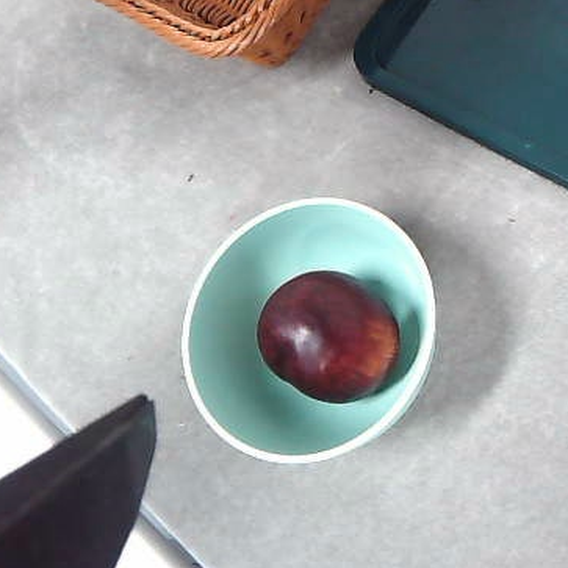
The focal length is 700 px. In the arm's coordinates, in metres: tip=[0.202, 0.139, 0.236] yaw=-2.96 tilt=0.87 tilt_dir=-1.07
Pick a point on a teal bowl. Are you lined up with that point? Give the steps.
Teal bowl: pixel (218, 368)
Spot straight below the gripper: (537, 519)
Error right in the image ≈ -0.137 m
Error up in the image ≈ 0.066 m
Image right, in the arm's axes = (cos(yaw), sin(yaw)) = (cos(-2.96), sin(-2.96)) = (-0.984, -0.181)
Image up, in the arm's axes = (-sin(yaw), cos(yaw)) = (0.181, -0.984)
Move = error right · image right + error up · image up = -0.137 · (-0.984, -0.181) + 0.066 · (0.181, -0.984) = (0.147, -0.040) m
Goal = tip + move = (0.202, 0.139) + (0.147, -0.040) = (0.349, 0.099) m
Distance to move = √(0.147² + (-0.040)²) = 0.152 m
Lined up (within 0.02 m)? 0.152 ≥ 0.02, so no
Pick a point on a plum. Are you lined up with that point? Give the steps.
Plum: pixel (327, 334)
Spot straight below the gripper: (537, 519)
Error right in the image ≈ -0.073 m
Error up in the image ≈ 0.070 m
Image right, in the arm's axes = (cos(yaw), sin(yaw)) = (cos(-2.96), sin(-2.96)) = (-0.984, -0.181)
Image up, in the arm's axes = (-sin(yaw), cos(yaw)) = (0.181, -0.984)
Move = error right · image right + error up · image up = -0.073 · (-0.984, -0.181) + 0.070 · (0.181, -0.984) = (0.085, -0.056) m
Goal = tip + move = (0.202, 0.139) + (0.085, -0.056) = (0.287, 0.083) m
Distance to move = √(0.085² + (-0.056)²) = 0.102 m
Lined up (within 0.02 m)? 0.102 ≥ 0.02, so no
